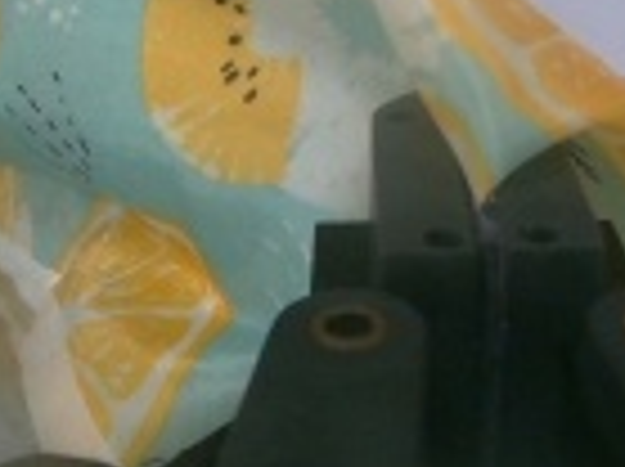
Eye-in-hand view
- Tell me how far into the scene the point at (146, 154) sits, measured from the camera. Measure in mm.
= 152
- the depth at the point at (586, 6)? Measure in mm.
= 393
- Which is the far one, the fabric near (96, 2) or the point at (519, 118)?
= fabric near (96, 2)
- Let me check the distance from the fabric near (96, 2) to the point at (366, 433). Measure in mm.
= 114
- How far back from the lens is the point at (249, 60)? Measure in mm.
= 140
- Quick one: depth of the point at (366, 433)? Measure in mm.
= 63
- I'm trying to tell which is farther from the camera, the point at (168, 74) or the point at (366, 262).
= point at (168, 74)
